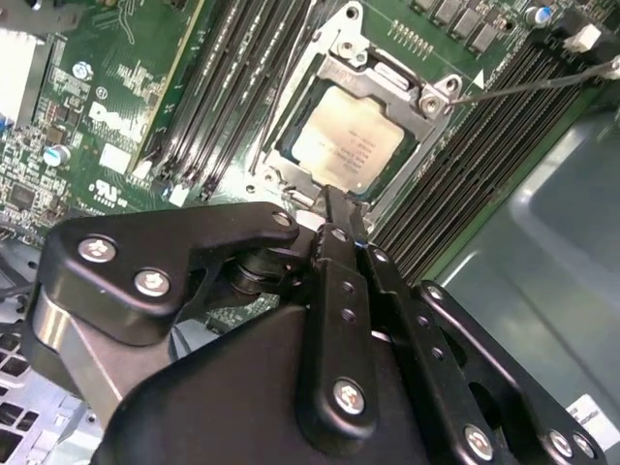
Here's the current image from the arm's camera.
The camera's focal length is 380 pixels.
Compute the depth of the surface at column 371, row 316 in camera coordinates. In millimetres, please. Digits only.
107

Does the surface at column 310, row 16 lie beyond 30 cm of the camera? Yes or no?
no

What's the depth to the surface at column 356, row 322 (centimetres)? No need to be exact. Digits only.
8

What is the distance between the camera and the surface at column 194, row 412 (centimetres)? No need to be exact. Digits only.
5

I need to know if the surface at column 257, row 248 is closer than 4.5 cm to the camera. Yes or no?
no

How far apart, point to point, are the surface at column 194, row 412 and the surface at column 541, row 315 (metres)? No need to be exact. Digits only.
0.15

